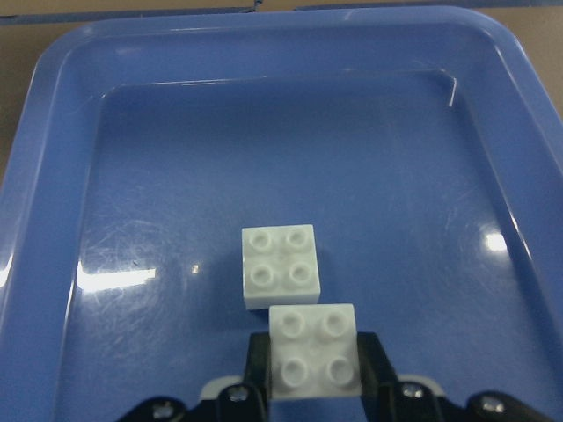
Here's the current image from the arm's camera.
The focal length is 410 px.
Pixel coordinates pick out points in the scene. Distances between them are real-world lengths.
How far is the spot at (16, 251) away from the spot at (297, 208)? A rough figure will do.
Somewhere around 126 mm.
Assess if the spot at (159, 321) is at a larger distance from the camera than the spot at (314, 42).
no
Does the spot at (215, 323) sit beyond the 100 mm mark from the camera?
yes
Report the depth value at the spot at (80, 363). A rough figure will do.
Around 173 mm.
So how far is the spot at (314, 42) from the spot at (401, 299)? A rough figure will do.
154 mm or so.
